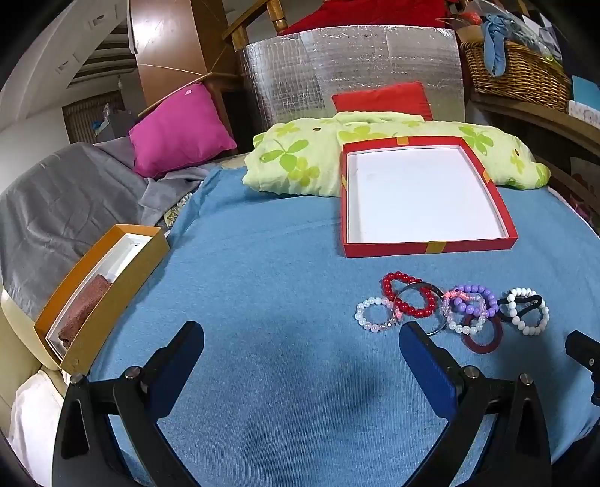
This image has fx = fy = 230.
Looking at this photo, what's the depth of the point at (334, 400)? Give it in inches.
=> 6.7 inches
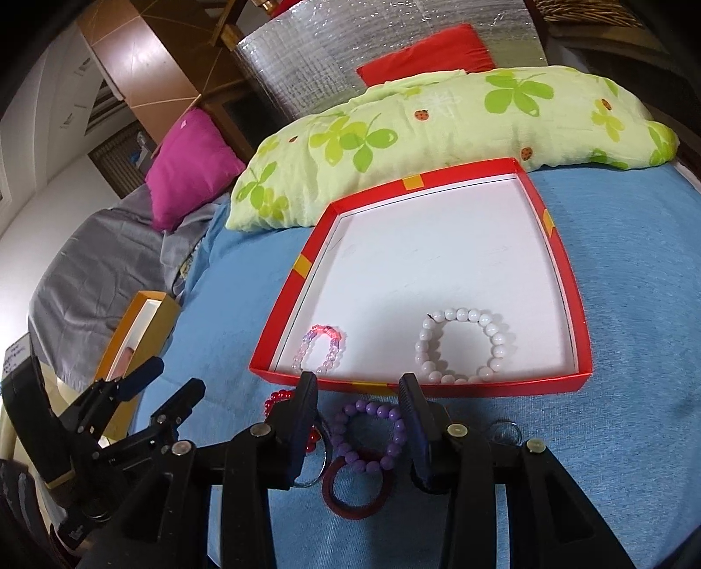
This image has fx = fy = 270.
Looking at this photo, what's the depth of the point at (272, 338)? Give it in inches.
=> 10.3 inches
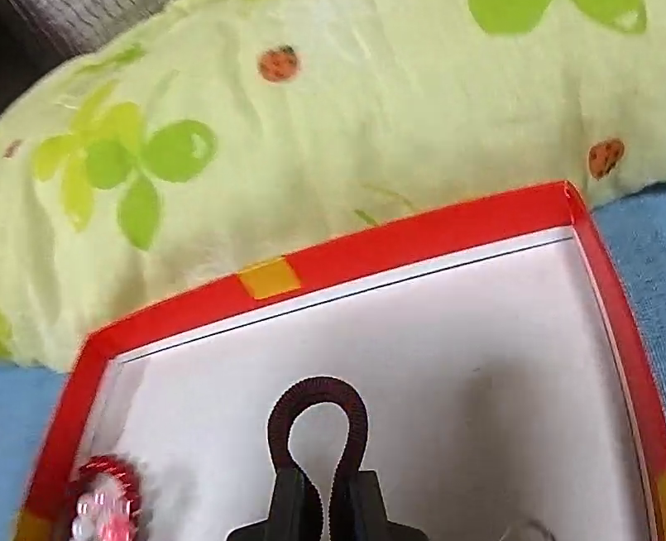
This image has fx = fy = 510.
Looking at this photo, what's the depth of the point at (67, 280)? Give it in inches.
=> 11.0 inches
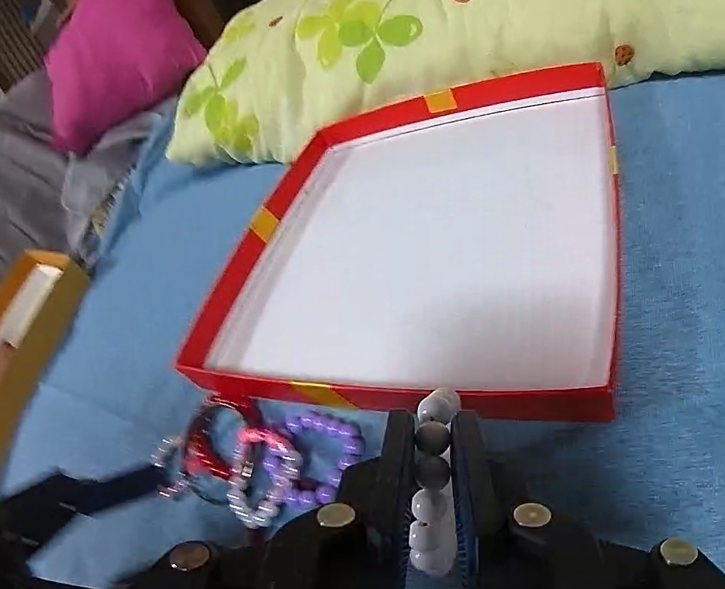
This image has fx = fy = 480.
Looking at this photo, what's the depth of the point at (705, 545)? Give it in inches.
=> 4.7 inches
